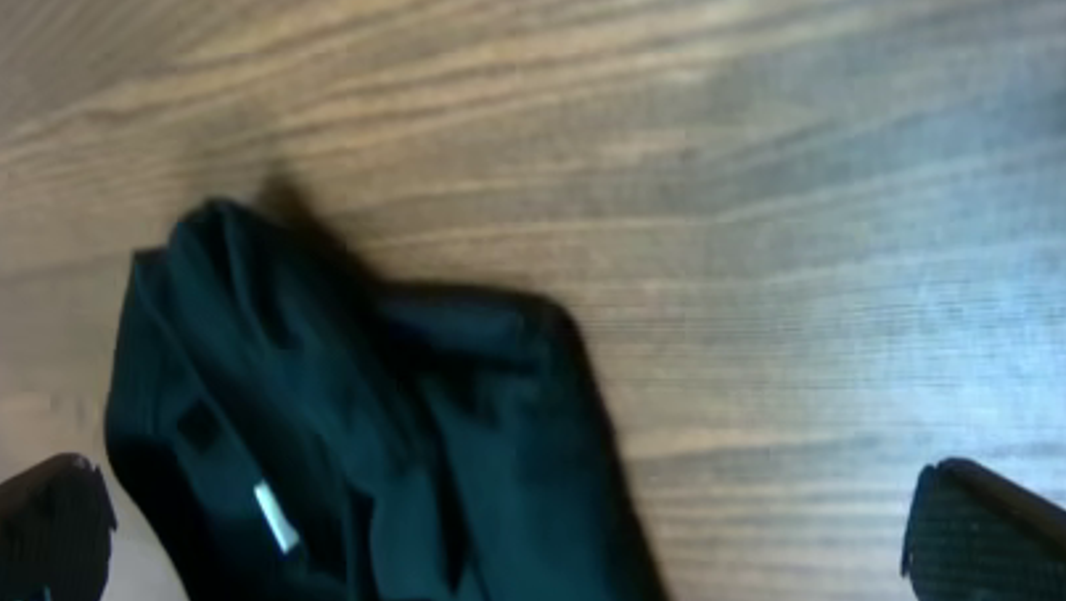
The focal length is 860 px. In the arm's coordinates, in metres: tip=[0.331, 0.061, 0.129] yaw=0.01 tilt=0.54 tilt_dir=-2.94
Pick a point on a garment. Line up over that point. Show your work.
Garment: at (361, 398)
Where the gripper would land: (818, 78)
Error right in the image: about -0.116 m
Error up in the image: about -0.126 m
Image right, in the arm's axes = (cos(yaw), sin(yaw)) = (cos(0.01), sin(0.01)) = (1.000, 0.010)
Image up, in the arm's axes = (-sin(yaw), cos(yaw)) = (-0.010, 1.000)
Move = error right * image right + error up * image up = -0.116 * (1.000, 0.010) + (-0.126) * (-0.010, 1.000) = (-0.115, -0.127) m
New position = tip + move = (0.331, 0.061) + (-0.115, -0.127) = (0.216, -0.066) m
Length of the move = sqrt((-0.115)^2 + (-0.127)^2) = 0.171 m
Lined up before moving (within 0.02 m)? 0.171 >= 0.02, so no
